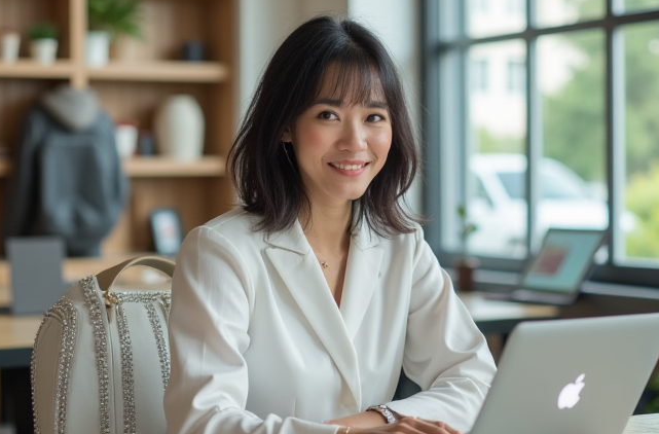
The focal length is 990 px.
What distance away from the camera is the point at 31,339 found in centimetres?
278

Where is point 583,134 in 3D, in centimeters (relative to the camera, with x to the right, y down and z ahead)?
(100, -32, 390)

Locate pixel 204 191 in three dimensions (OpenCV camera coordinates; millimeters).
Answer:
(-673, -135, 5322)

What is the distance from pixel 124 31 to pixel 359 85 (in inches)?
131

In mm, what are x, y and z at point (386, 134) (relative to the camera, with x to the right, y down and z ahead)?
(100, -147, 1762)

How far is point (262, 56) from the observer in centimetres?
500

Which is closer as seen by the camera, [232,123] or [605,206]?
[605,206]

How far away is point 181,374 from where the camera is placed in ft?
4.83

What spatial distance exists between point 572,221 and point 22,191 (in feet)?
7.94

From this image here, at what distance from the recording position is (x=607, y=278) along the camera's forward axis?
3724mm

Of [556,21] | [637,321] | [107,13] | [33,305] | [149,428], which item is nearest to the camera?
[637,321]

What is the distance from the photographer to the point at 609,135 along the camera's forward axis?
12.1 feet

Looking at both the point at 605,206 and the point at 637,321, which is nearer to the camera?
the point at 637,321

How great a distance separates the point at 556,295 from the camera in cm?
362

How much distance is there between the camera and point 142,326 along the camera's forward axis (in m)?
1.68

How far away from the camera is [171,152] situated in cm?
495

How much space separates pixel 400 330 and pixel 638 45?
2.26 meters

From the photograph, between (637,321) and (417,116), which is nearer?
(637,321)

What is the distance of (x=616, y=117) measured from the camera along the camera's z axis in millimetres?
3691

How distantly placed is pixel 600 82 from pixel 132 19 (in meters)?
2.34

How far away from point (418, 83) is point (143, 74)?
1.34 metres

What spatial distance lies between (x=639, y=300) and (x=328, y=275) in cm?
192

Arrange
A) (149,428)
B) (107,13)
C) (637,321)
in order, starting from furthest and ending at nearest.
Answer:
(107,13)
(149,428)
(637,321)
